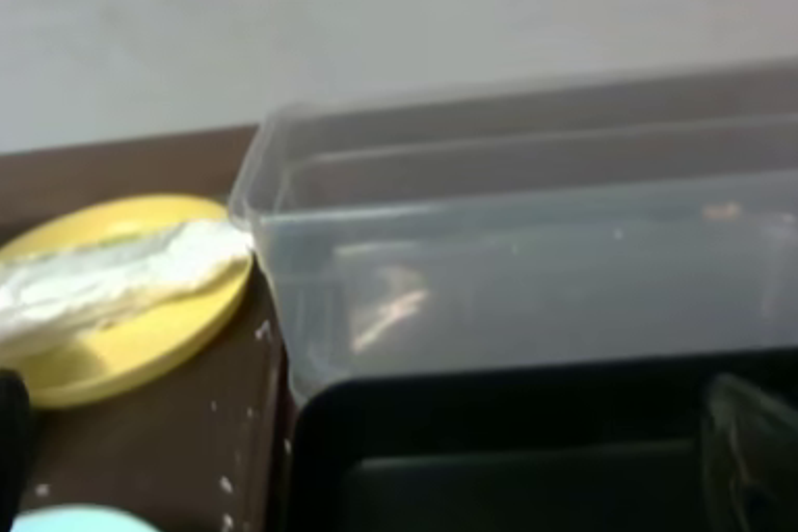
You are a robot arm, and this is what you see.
Prompt: Tell me the gap between the fingertips and the yellow plate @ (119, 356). Measure in mm.
Response: 305 millimeters

